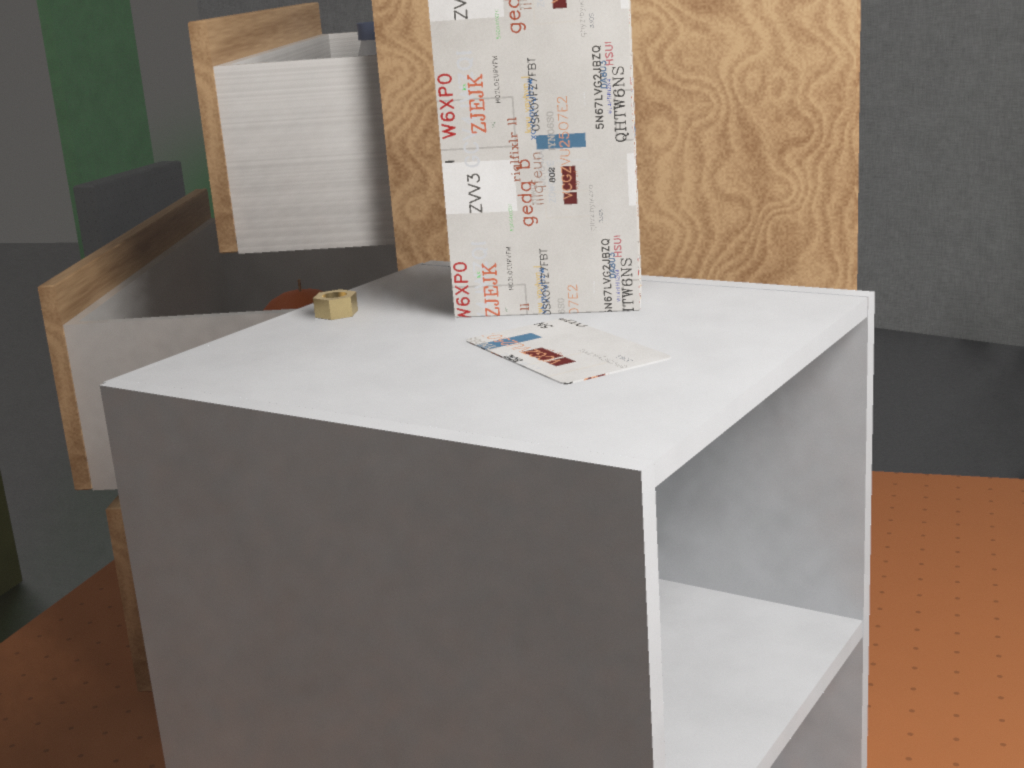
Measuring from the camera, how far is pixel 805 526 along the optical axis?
0.670 metres

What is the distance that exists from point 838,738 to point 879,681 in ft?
0.873

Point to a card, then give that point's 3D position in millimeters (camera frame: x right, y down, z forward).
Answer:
(567, 350), at (24, -14, 563)

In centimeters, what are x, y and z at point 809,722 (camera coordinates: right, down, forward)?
(16.0, 18.2, 70.3)

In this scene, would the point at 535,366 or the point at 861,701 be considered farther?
the point at 861,701

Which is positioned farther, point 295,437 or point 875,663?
point 875,663

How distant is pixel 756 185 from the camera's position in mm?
827

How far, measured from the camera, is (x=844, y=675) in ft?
2.242

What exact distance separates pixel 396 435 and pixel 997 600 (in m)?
0.730

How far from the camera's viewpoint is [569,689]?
0.471 meters

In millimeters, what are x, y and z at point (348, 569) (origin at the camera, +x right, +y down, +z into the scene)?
(-64, 73, 514)

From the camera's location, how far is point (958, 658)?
968 mm

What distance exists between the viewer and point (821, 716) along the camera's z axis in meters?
0.698

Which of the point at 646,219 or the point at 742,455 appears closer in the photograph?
the point at 742,455

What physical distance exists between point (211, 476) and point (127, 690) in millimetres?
534

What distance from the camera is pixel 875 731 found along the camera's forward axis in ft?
2.906

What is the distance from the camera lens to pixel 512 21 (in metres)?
0.585

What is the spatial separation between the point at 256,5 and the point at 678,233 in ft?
17.488
